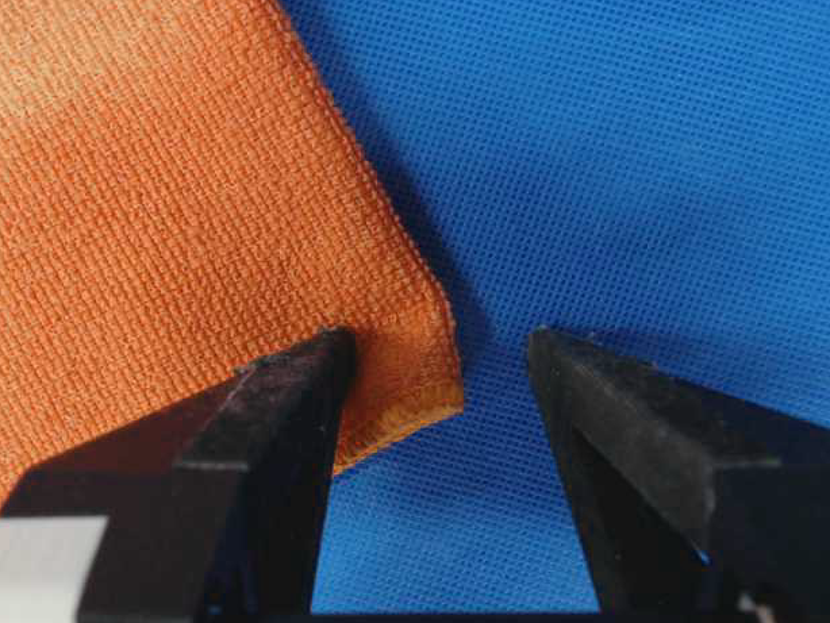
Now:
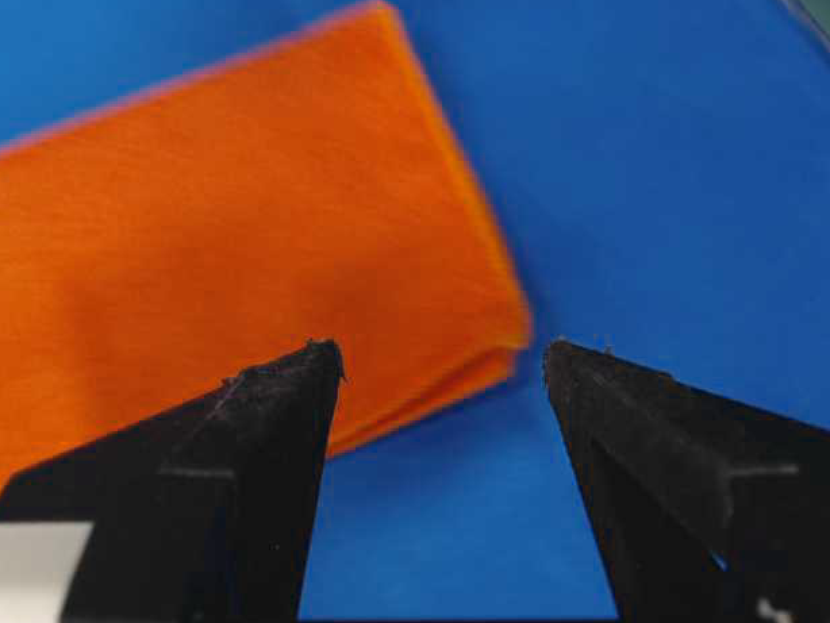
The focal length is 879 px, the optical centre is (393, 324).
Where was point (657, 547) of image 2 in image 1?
on the gripper
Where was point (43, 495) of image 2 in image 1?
on the gripper
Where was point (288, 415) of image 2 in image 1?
on the gripper
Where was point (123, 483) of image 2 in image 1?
on the gripper
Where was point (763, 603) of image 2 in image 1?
on the gripper
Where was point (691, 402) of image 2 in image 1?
on the gripper
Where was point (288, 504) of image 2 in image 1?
on the gripper
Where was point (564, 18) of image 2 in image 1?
out of view
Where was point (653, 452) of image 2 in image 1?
on the gripper
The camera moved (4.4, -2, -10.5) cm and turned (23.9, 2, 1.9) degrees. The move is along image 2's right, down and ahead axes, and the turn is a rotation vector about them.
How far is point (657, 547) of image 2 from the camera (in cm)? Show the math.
In image 1: it moves with the camera, so can't triangulate
Depth by eye ≈ 12.0 cm
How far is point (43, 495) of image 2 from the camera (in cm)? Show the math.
In image 1: it moves with the camera, so can't triangulate
Depth by eye ≈ 8.1 cm
